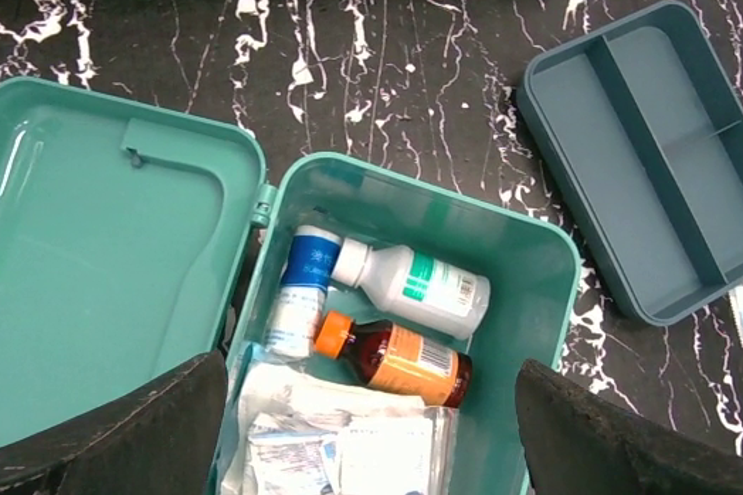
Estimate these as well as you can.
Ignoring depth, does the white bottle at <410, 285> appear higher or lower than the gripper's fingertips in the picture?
Higher
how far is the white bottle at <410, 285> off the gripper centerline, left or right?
Right 2.3 cm
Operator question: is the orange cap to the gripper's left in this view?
Yes
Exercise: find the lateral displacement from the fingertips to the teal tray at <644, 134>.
Right 20.3 cm
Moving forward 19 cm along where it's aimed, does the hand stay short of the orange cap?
No
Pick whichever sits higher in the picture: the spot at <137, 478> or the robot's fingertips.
The robot's fingertips
